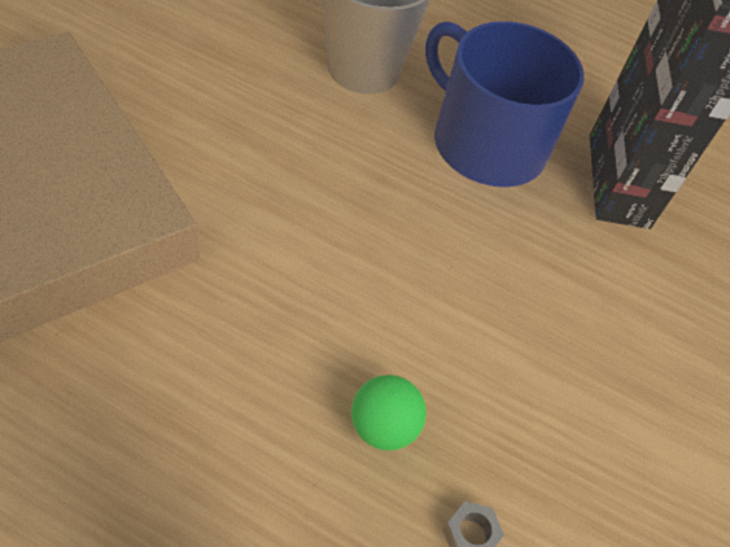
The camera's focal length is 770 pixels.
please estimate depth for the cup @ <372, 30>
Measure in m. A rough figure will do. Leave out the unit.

0.53

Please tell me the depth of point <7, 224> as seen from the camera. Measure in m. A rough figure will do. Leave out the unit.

0.44

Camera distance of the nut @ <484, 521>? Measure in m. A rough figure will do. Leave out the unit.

0.40

